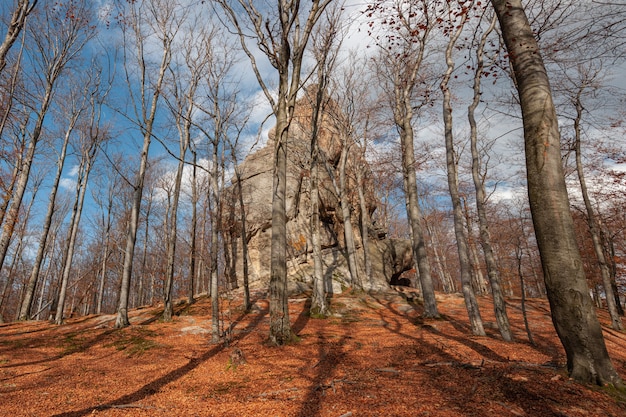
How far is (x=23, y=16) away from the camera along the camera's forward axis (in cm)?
685

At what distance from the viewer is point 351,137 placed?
17.7 meters

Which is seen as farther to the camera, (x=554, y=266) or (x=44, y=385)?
(x=44, y=385)

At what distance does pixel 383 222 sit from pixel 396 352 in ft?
71.0

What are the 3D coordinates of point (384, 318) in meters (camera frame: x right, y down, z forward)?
(2.81, 4.32, 11.01)

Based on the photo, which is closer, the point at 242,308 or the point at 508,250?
the point at 242,308

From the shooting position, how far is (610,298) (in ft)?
38.5

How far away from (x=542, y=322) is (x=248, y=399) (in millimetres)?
11435

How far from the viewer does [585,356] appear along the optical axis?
295cm

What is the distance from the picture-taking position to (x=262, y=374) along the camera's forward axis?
4789mm

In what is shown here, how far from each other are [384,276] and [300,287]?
6107 mm

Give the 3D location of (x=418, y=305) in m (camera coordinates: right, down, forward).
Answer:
(5.15, 4.74, 13.70)

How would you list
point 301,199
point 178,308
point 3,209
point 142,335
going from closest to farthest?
point 142,335 < point 3,209 < point 178,308 < point 301,199

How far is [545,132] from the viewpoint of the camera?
340cm

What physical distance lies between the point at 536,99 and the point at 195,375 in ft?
22.2

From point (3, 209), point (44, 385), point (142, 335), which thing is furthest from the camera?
point (3, 209)

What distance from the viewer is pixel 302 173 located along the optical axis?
1972cm

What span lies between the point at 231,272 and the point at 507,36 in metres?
18.3

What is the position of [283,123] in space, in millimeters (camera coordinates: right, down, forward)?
(-816, -2351, 7758)

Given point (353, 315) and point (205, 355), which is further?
point (353, 315)

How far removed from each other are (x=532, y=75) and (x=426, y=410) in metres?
4.19

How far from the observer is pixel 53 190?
13.6 meters

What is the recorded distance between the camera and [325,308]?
37.5ft
